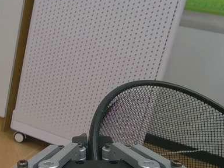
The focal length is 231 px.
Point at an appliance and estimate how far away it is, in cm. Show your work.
Position in the image: (108, 37)
Opposite edges: (30, 25), (169, 52)
Size in pixels = √((169 − 30)² + (52 − 25)²) = 142 px
True size ≈ 54.4 cm
Depth = focal length × true size / size in pixels = 231 × 54.4 / 142 = 88.5 cm
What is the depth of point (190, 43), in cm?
123.6
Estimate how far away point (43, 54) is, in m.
0.93
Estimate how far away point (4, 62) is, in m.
1.03
